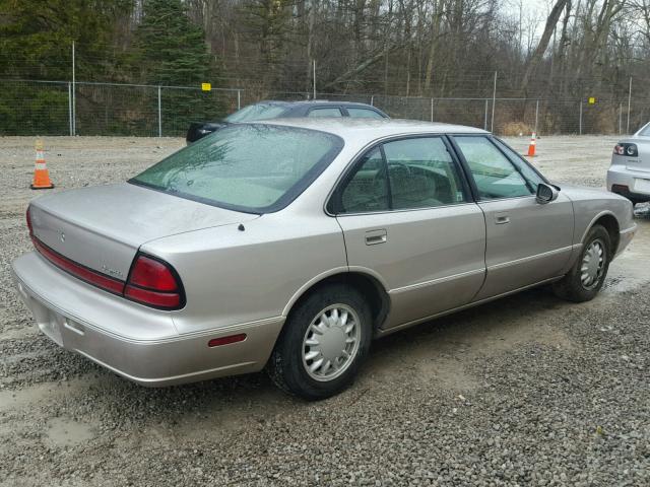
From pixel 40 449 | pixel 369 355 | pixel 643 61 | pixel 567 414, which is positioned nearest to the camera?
pixel 40 449

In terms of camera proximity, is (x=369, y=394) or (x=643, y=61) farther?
(x=643, y=61)

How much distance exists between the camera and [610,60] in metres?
40.5

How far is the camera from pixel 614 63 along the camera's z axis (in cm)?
4041

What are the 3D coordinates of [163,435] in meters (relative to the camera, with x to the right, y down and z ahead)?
(-0.79, 0.94, 3.26)

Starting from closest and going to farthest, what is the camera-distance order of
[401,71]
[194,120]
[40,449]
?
[40,449] → [194,120] → [401,71]

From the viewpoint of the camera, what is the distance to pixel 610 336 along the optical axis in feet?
15.9

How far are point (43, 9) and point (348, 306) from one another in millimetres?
23986

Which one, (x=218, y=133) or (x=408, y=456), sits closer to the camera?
(x=408, y=456)

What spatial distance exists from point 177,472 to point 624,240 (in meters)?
4.49

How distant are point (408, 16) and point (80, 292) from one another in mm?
32523

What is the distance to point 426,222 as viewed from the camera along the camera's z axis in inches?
157

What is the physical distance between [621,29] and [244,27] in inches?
939

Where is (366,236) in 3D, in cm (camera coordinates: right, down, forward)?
(23, -4, 366)

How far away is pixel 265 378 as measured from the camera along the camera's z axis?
12.9 ft

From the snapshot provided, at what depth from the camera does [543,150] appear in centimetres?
2222

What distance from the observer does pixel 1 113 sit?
20922 millimetres

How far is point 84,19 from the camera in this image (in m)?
24.8

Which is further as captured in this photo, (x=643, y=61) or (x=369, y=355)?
(x=643, y=61)

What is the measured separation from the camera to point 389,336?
4.79 m

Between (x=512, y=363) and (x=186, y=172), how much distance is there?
2392 mm

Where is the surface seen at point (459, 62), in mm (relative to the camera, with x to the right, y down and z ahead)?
(6836, -9209, 33812)

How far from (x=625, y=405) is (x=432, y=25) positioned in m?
31.9
